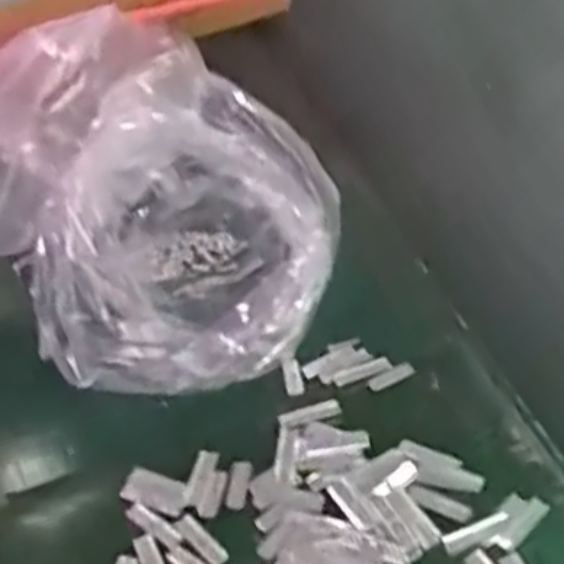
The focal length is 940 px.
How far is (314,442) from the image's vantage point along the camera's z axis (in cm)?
45.2

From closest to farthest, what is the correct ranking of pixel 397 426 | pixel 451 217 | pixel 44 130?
pixel 397 426 < pixel 44 130 < pixel 451 217

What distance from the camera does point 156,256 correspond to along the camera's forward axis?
0.555 metres

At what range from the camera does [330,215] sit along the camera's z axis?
22.16 inches

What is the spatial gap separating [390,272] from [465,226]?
0.263 ft

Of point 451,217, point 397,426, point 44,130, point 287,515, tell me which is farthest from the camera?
point 451,217

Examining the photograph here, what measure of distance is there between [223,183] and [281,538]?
220 mm

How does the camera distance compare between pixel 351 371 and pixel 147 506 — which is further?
pixel 351 371

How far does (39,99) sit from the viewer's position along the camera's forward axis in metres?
0.550

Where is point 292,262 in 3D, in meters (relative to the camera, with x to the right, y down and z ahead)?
(0.006, -0.010, 0.480)

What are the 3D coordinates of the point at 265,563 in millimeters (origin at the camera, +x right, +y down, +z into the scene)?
(-7, 123, 406)

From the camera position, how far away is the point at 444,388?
478 millimetres

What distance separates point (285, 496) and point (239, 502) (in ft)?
0.072

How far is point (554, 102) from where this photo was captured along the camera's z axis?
729 mm

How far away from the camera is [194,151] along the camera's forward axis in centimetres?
54.0

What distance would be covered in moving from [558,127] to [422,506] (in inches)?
16.70

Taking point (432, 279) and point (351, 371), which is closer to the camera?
point (351, 371)

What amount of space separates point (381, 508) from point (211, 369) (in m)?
0.113

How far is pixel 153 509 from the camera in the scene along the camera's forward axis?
43.2cm

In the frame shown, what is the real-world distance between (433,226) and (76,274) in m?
0.326

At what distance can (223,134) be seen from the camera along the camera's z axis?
50.5cm

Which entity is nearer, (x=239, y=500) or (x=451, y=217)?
(x=239, y=500)

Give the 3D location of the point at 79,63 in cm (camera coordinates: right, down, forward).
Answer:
(-10.9, -11.8, 52.3)
